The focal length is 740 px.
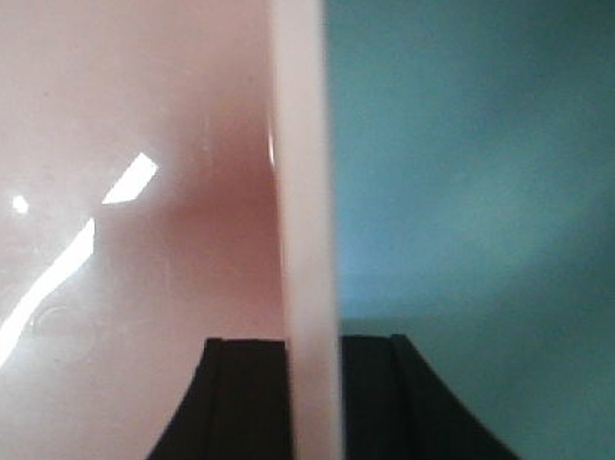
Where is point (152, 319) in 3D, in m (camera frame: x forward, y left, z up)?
(0.181, 0.038, -0.022)

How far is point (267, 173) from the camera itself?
0.198m

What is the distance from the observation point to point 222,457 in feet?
0.271

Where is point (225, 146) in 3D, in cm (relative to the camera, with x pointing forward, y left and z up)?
(18.8, 2.1, 2.1)

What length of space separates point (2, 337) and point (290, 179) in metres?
0.106

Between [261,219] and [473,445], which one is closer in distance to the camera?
[473,445]

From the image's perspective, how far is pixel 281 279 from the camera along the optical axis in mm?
206

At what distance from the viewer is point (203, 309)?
184mm

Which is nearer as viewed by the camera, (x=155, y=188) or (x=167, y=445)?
(x=167, y=445)

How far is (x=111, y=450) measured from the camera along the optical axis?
0.594 feet

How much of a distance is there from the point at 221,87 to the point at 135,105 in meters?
0.022

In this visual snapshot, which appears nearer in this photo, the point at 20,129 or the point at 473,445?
the point at 473,445

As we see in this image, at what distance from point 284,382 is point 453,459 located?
25 millimetres

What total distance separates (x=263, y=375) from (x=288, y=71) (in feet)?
0.141

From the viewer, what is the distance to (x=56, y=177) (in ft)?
0.586

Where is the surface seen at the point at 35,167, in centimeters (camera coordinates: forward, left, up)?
(17.8, 6.6, 1.5)

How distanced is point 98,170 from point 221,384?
99 mm

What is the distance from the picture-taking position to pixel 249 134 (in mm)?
192

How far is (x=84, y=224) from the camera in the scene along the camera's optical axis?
0.179 meters

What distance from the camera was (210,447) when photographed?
84mm

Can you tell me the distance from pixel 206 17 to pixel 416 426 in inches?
5.18
